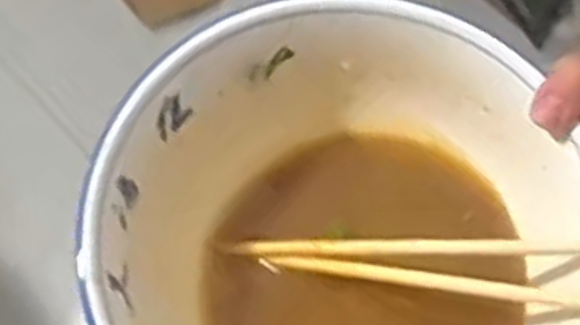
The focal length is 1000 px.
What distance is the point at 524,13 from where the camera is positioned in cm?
142.2

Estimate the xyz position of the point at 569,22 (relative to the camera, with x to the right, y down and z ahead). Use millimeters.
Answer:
(390, -194, 1397)

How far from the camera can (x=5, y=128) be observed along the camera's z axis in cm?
143.0

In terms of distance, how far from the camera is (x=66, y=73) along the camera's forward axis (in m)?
1.441

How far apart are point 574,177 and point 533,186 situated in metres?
0.030

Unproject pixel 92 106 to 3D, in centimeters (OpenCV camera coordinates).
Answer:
(-28.0, -7.8, 143.8)

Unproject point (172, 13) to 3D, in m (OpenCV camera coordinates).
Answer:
(-0.172, -0.218, 1.496)

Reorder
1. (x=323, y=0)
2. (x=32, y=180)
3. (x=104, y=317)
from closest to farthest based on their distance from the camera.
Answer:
1. (x=104, y=317)
2. (x=323, y=0)
3. (x=32, y=180)

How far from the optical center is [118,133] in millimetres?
394

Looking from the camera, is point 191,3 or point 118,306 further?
point 191,3

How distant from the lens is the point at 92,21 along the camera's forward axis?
1.455m

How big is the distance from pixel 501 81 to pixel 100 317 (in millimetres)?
193

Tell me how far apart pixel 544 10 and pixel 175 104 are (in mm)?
1090

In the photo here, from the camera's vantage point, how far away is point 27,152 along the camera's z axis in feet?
4.696

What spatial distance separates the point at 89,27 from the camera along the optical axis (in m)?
1.453

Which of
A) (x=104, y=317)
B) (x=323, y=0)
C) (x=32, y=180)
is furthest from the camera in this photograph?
(x=32, y=180)

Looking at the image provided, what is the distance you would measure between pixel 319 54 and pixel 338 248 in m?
0.085

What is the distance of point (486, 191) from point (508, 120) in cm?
3.4

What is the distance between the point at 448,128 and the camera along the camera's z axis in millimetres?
456

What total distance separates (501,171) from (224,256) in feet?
0.429

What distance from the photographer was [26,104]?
1436 mm

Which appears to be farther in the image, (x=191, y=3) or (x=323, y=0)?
(x=191, y=3)

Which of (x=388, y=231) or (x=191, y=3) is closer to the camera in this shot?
(x=388, y=231)
